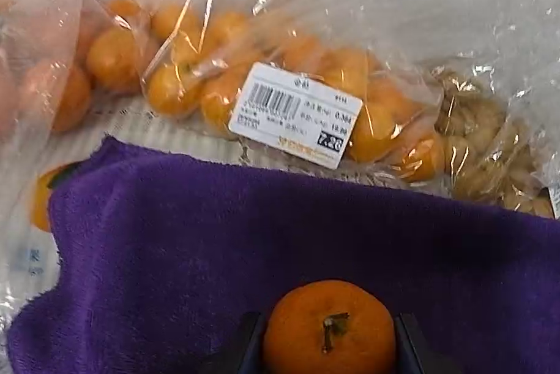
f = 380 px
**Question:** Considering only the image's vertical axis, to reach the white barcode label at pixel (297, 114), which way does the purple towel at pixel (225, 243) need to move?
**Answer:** up

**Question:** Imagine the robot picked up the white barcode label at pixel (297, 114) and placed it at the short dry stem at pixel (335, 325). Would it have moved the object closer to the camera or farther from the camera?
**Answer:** closer

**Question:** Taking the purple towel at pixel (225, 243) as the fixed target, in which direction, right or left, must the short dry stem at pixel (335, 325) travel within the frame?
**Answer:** left

